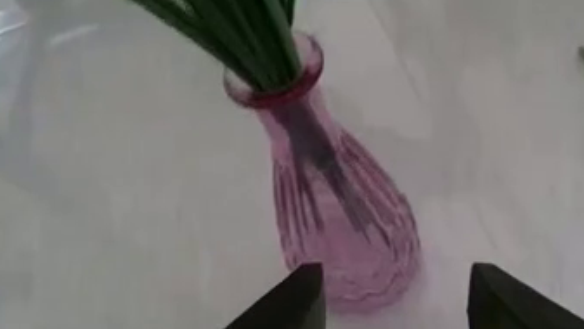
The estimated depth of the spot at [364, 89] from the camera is 37 centimeters.
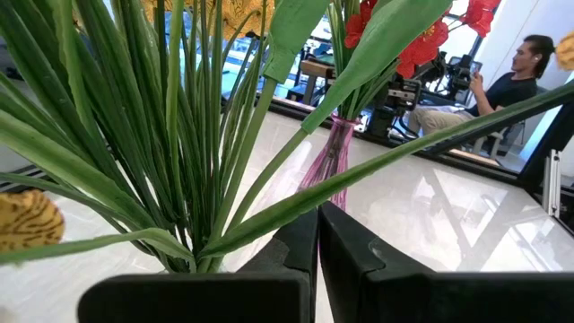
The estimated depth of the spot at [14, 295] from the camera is 21 centimeters.
